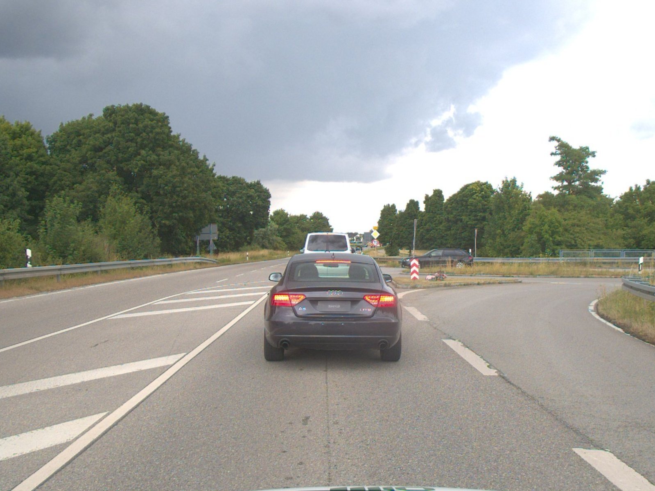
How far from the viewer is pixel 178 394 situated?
6907mm

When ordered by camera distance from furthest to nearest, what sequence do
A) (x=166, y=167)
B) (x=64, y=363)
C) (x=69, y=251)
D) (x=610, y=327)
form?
(x=166, y=167)
(x=69, y=251)
(x=610, y=327)
(x=64, y=363)

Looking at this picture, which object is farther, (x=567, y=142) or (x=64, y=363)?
(x=567, y=142)

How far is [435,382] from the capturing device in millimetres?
7395

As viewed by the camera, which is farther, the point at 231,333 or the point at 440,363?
the point at 231,333

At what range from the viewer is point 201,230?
53808 millimetres

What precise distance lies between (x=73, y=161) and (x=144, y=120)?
6.30 metres

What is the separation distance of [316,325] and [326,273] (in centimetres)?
67

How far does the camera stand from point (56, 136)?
57009mm

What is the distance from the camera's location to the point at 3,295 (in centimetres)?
1855

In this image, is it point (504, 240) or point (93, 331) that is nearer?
point (93, 331)

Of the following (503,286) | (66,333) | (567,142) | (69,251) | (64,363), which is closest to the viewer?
(64,363)

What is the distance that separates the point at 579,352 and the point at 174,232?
172ft

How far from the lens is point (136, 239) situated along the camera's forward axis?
38.3 m

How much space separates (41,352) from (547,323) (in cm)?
941

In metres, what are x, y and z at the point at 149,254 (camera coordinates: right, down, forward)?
(-10.82, 0.50, 40.52)

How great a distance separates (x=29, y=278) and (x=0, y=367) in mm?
14048

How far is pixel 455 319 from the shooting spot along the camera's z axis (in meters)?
14.0

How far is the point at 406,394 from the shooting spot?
692 cm

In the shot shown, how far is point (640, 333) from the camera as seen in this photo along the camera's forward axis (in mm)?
11802

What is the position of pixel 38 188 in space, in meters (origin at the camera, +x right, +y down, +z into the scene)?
(-22.62, -4.24, 52.42)

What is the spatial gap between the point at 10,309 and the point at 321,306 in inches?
430

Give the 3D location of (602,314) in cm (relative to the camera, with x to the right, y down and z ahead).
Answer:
(652, 156, 1547)
